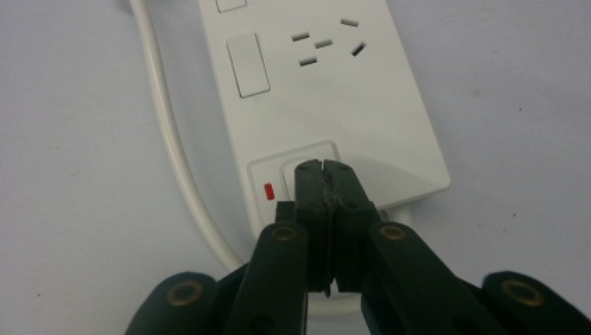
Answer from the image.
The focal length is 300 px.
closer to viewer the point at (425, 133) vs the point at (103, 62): point at (425, 133)
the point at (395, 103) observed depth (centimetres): 12.8
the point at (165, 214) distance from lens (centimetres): 15.0
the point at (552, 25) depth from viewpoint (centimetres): 15.6
